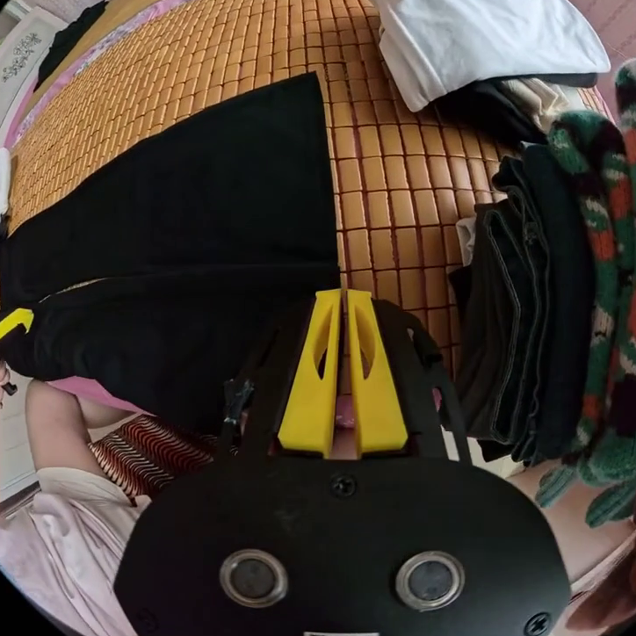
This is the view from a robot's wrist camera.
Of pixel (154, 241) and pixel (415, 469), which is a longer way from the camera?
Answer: pixel (154, 241)
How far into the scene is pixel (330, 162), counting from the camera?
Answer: about 194 mm
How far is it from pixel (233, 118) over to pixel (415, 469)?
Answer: about 309 mm
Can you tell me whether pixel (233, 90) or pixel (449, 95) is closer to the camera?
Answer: pixel (449, 95)
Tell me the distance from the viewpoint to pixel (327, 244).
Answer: about 201 mm
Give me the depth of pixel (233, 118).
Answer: about 199 mm
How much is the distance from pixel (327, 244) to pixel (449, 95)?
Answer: about 176 mm
